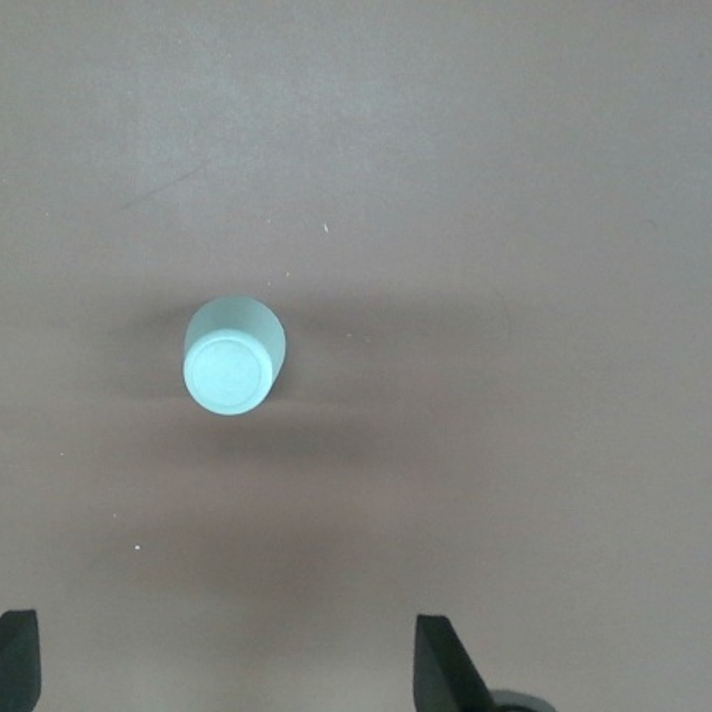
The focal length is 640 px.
Prompt: find the forward offset of the light blue cup at (236, 338) from the fingertips along the approach axis
Answer in inches.
Response: Estimated 9.4 inches.

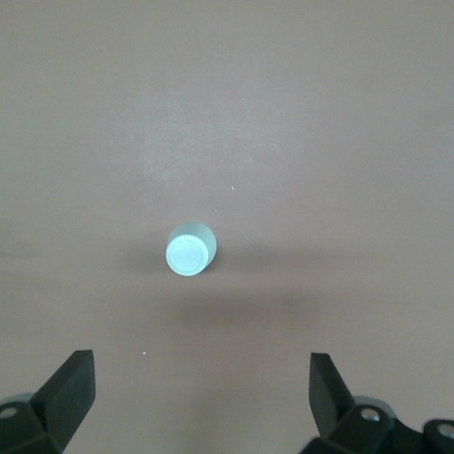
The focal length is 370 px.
Prompt: find the forward offset of the light blue cup at (193, 245) from the fingertips along the approach axis
Answer in inches.
Response: Estimated 12.5 inches.

